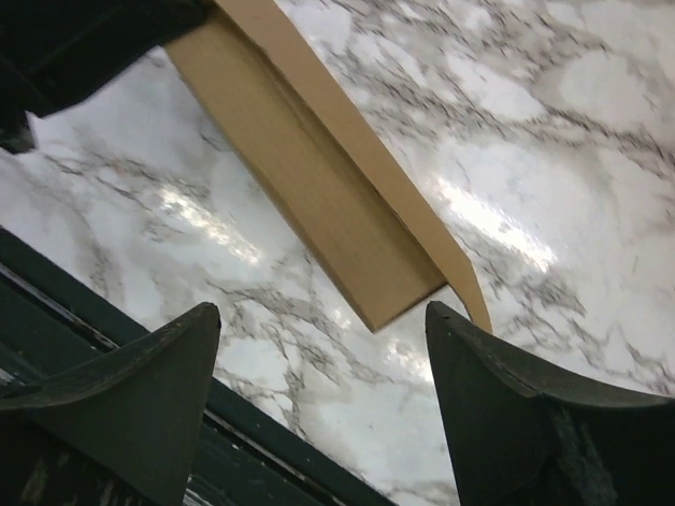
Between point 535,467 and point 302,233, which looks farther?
point 302,233

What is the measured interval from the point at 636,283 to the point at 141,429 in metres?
0.330

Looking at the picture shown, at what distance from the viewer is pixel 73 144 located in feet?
1.012

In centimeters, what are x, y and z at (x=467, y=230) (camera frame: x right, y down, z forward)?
(9.2, -1.6, 30.0)

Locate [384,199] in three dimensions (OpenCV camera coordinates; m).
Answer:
(0.022, -0.025, 0.198)

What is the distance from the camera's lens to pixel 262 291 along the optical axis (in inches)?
12.43

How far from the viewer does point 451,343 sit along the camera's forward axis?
115 millimetres

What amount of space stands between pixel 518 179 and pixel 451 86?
79 millimetres

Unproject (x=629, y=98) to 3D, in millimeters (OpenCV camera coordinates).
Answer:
(196, -104, 281)

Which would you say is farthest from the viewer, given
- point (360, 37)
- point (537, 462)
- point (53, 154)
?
point (53, 154)

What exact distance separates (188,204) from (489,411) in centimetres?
27.3

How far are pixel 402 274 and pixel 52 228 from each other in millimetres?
275

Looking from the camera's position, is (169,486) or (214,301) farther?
(214,301)

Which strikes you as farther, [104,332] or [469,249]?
[104,332]

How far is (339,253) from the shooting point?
0.205 m

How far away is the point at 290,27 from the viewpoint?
0.199 metres

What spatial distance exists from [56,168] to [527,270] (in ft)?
1.162

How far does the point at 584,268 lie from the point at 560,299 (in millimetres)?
27

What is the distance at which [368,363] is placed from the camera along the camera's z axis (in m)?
0.318

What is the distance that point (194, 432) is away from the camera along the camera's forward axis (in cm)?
12.2

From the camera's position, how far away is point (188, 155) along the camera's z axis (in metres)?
0.304

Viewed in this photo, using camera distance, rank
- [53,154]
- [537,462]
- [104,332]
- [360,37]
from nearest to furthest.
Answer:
[537,462] → [360,37] → [53,154] → [104,332]

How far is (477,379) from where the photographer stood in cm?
9.3
